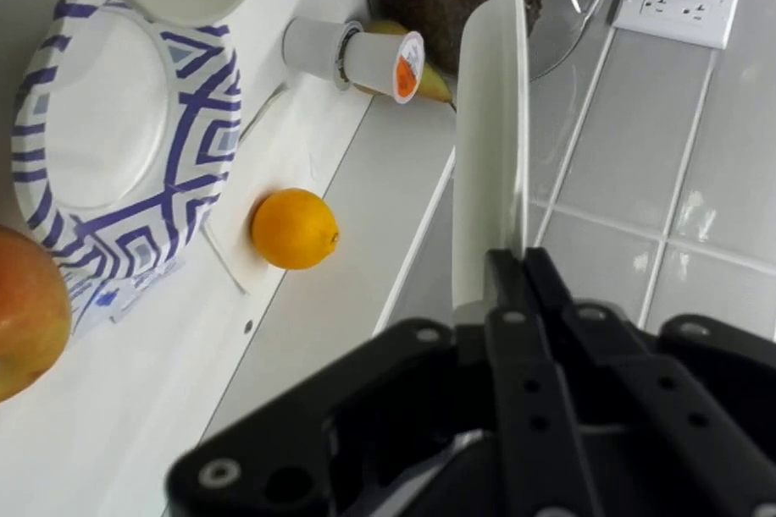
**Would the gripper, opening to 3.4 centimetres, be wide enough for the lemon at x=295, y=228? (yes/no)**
No.

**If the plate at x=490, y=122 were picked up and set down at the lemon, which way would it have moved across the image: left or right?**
left

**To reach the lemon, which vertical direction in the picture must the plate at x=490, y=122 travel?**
down

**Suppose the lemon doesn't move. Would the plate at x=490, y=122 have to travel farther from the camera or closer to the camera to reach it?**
farther

